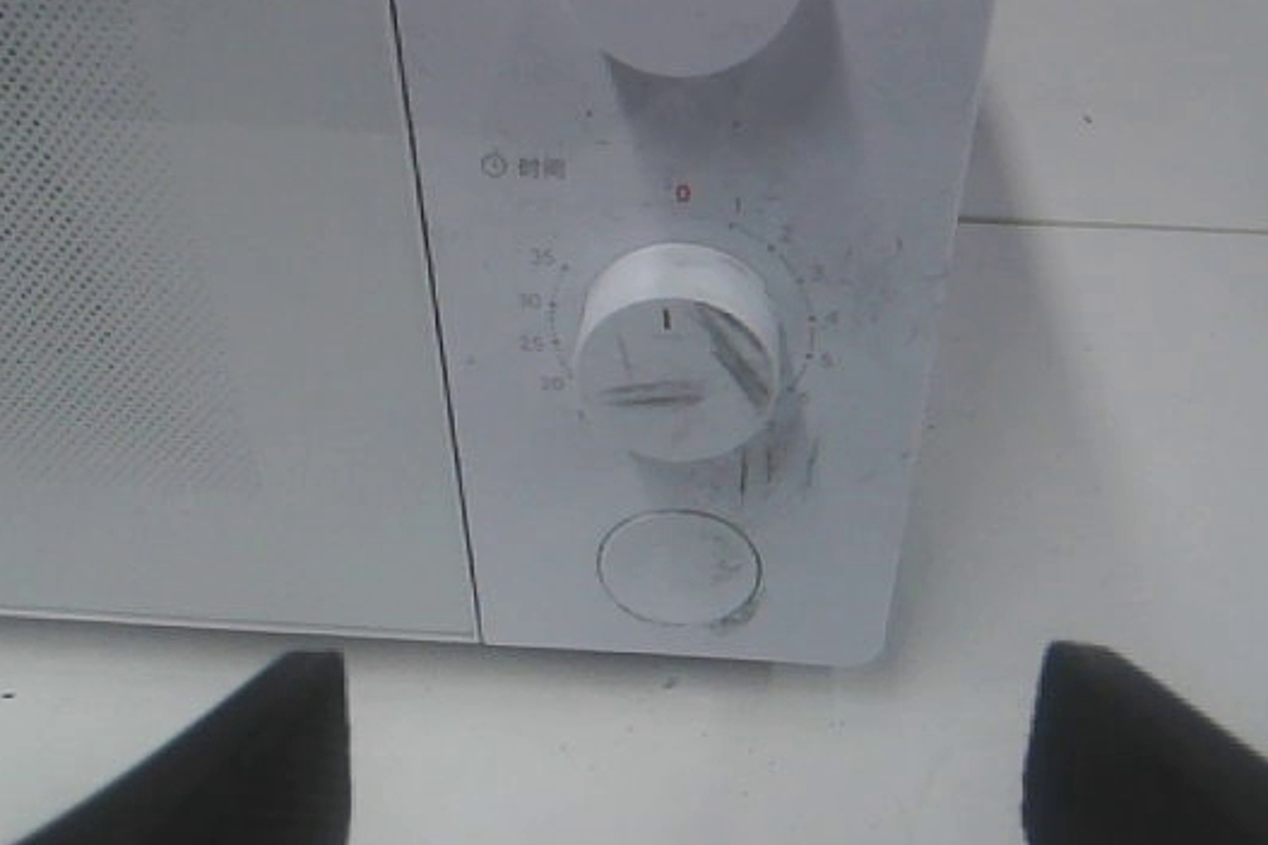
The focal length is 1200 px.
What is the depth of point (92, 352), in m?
0.238
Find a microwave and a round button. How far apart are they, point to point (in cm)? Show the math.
Microwave: pixel (427, 263), depth ≈ 21.9 cm
Round button: pixel (682, 569), depth ≈ 26.2 cm
Difference across the image ≈ 7.7 cm
Depth difference = 26.2 - 21.9 = 4.3 cm
Distance = √(difference across the image² + depth difference²) = √(7.7² + 4.3²) = 8.8 cm
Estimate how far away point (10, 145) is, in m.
0.211
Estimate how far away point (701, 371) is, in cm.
20.8
